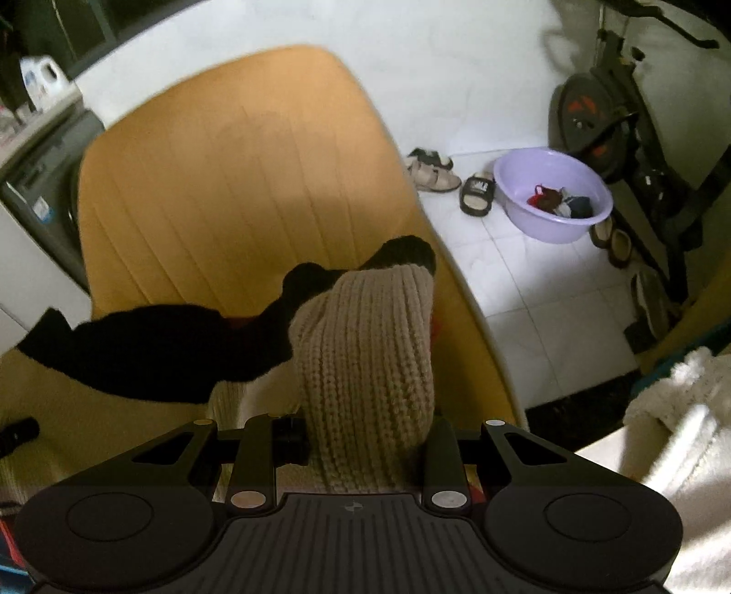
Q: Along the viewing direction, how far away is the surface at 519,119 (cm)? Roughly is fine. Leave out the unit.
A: 130
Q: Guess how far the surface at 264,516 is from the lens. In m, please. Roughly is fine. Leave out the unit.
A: 0.05
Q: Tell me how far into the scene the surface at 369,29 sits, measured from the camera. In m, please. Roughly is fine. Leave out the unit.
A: 1.01
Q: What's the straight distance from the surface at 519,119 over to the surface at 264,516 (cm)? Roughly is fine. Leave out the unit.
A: 178
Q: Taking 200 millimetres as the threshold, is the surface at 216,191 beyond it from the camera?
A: Yep
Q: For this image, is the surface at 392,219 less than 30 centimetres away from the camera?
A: Nope
